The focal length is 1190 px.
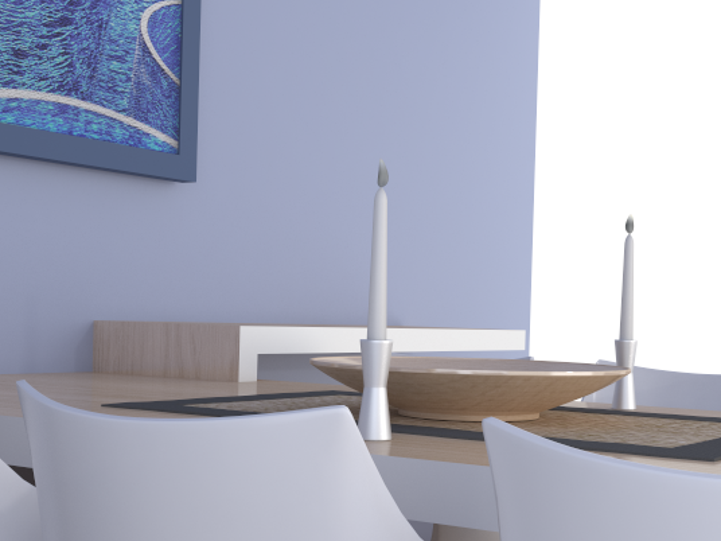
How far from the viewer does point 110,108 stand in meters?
2.85

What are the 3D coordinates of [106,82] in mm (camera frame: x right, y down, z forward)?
(-580, -430, 2842)

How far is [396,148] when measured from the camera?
12.8 feet

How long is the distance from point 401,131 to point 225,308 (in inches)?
39.5

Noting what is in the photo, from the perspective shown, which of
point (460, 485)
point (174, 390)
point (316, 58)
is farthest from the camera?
point (316, 58)

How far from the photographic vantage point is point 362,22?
148 inches

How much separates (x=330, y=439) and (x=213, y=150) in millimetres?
2256

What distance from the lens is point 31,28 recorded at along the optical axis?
2.68 metres

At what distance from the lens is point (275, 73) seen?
11.2 feet

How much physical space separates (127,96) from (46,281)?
1.57ft

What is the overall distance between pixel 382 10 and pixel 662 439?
101 inches

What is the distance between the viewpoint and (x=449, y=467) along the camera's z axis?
1.25m

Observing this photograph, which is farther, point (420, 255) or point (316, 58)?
point (420, 255)

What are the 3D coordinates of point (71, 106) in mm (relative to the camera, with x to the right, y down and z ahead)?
(-641, -363, 2760)

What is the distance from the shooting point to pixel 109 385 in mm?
2390

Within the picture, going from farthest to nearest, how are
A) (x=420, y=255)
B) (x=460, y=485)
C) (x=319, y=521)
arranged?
(x=420, y=255) → (x=460, y=485) → (x=319, y=521)

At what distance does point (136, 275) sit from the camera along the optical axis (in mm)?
3003

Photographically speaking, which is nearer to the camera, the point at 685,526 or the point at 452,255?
the point at 685,526

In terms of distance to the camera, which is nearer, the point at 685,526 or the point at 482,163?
the point at 685,526

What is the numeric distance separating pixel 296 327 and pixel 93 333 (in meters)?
0.50

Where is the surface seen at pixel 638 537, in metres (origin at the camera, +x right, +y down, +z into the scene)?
(0.20, 0.19, 0.82)

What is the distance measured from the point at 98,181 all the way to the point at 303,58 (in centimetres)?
86

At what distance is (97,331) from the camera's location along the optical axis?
2.89 metres
